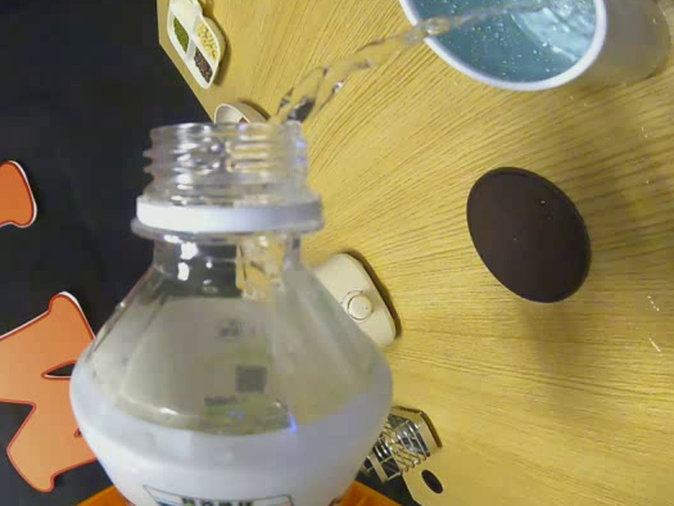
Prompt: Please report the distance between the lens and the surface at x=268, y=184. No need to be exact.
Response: Somewhere near 7 cm.

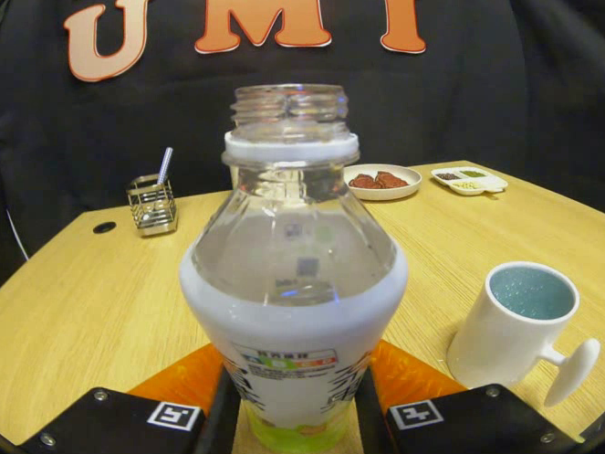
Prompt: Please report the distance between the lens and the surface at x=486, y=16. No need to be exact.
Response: Somewhere near 62 cm.

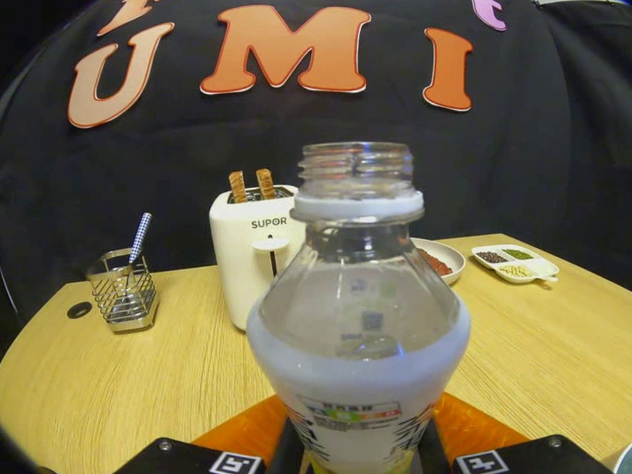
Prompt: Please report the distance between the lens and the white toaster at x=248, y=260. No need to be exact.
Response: Somewhere near 29 cm.

